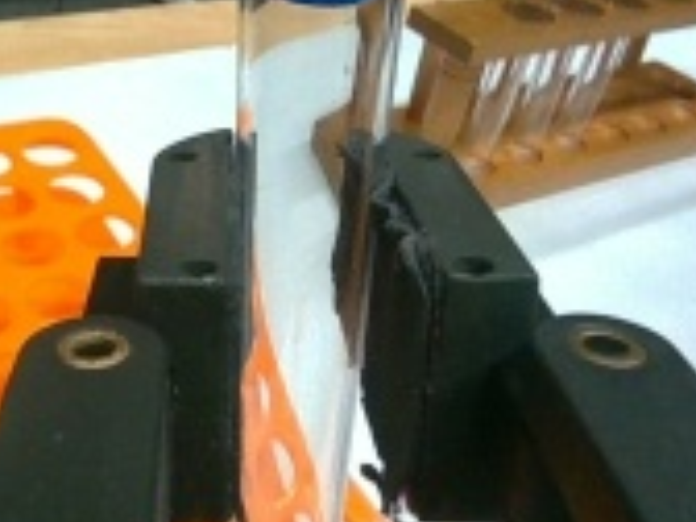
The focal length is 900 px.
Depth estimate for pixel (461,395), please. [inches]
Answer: That's 2.8 inches.
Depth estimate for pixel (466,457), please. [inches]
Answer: That's 2.8 inches.
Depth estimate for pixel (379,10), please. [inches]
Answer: That's 2.7 inches.
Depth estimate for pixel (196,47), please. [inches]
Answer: That's 20.2 inches.
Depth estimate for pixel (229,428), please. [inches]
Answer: That's 3.2 inches.
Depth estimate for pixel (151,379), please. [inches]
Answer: That's 2.6 inches.
